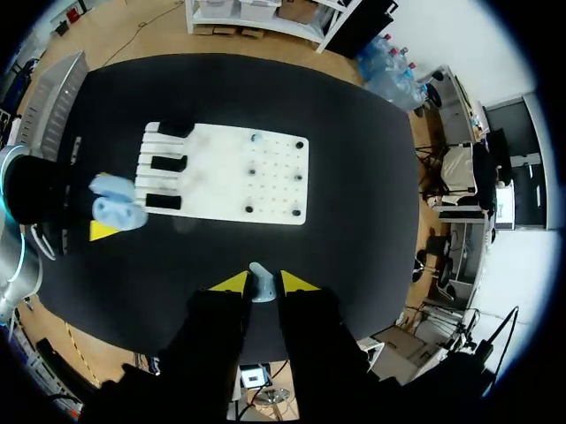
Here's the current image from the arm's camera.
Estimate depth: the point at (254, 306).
30.7 cm, roughly.

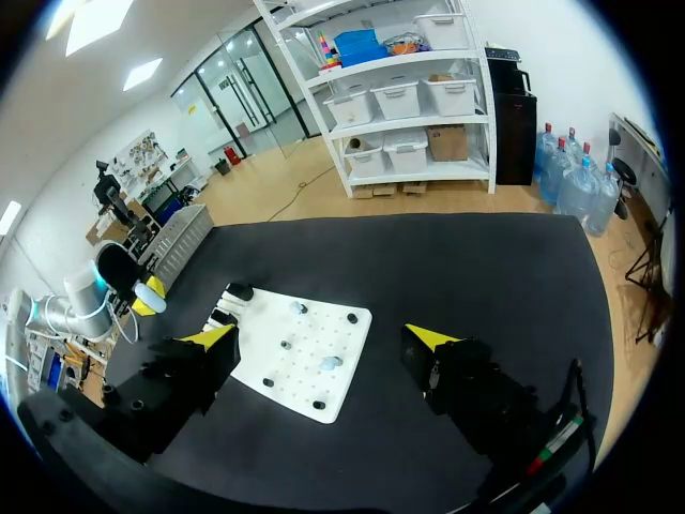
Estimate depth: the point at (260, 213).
226.5 cm, roughly.

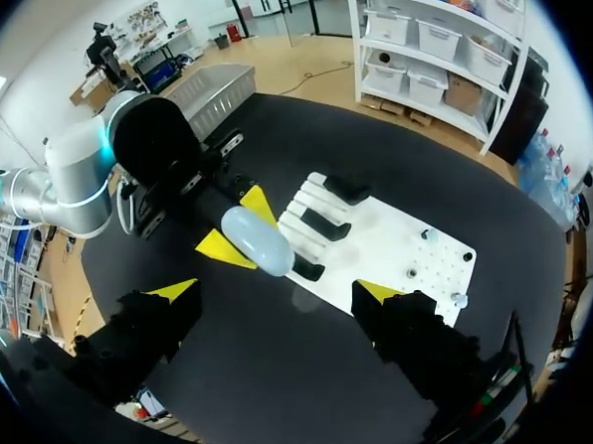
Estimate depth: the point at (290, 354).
23.1 cm, roughly.

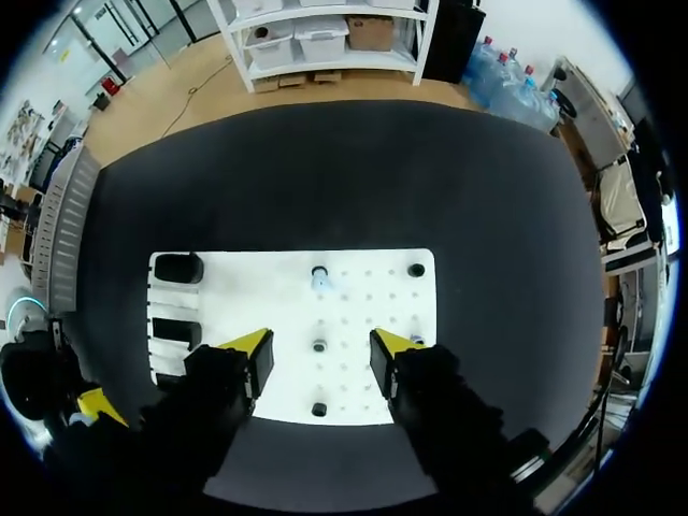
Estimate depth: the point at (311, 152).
22.2 cm, roughly.

